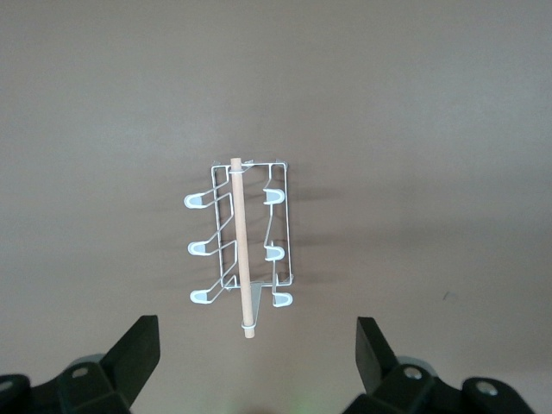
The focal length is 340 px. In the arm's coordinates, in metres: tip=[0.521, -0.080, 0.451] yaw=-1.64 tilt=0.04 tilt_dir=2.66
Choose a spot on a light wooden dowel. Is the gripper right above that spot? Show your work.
Light wooden dowel: pixel (236, 161)
Where the gripper would land: (277, 213)
Offset right in the picture: about -0.046 m
Offset up in the picture: about 0.091 m
Picture right, in the arm's axes = (cos(yaw), sin(yaw)) = (cos(-1.64), sin(-1.64)) = (-0.069, -0.998)
Picture up, in the arm's axes = (-sin(yaw), cos(yaw)) = (0.998, -0.069)
Move = offset right * picture right + offset up * picture up = -0.046 * (-0.069, -0.998) + 0.091 * (0.998, -0.069) = (0.094, 0.040) m
Goal = tip + move = (0.521, -0.080) + (0.094, 0.040) = (0.615, -0.040) m
Distance to move = sqrt(0.094^2 + 0.040^2) = 0.102 m
Lined up (within 0.02 m)? 0.102 >= 0.02, so no
